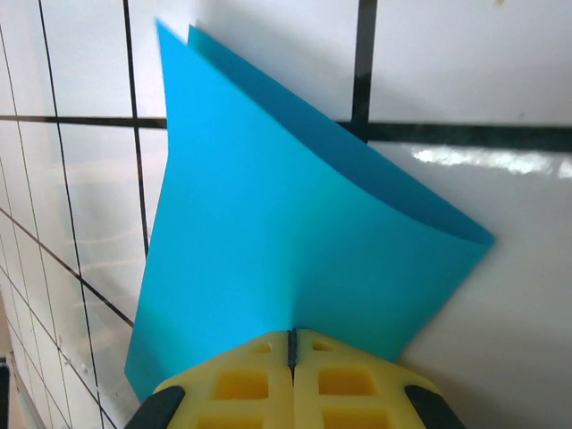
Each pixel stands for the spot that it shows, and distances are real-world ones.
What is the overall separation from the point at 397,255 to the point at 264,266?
3.9 centimetres

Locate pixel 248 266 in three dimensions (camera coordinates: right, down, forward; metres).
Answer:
(-0.010, 0.014, 0.101)

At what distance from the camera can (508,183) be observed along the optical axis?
0.055 metres

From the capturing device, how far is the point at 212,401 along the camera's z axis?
0.195 ft

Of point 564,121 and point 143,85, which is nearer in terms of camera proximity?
point 564,121

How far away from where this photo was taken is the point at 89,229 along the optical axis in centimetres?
19.7

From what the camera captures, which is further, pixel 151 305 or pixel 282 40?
pixel 151 305

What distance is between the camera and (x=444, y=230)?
6.2 cm

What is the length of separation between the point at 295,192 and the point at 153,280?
0.089m

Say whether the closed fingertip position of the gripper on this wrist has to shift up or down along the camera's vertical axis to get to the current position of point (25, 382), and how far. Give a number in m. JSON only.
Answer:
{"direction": "down", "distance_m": 0.216}

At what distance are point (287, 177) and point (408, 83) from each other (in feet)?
0.108

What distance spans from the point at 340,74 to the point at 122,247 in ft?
0.453

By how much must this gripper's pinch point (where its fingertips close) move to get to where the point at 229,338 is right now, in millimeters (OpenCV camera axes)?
(-21, 5, 24)

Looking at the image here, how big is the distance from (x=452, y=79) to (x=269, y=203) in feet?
0.159

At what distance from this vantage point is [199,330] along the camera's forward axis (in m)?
0.129

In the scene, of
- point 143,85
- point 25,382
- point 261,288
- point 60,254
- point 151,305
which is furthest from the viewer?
point 25,382

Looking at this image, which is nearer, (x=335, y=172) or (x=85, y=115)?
(x=335, y=172)

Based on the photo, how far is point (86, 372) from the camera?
0.265 m

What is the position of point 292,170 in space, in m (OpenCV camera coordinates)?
(0.002, -0.011, 0.081)

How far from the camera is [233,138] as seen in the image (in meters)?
0.092

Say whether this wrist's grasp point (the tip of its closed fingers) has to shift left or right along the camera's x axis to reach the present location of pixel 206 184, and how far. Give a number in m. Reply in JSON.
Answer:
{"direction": "left", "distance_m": 0.026}

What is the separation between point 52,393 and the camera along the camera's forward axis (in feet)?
1.274

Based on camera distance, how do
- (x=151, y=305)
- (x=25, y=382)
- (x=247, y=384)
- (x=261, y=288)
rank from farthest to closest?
(x=25, y=382)
(x=151, y=305)
(x=261, y=288)
(x=247, y=384)

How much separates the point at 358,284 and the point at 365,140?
3.1cm

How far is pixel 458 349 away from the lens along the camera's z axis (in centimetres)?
6.6

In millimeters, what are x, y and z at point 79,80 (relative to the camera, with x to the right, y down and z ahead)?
(-98, -66, 167)

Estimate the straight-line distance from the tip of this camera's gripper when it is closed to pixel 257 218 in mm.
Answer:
36
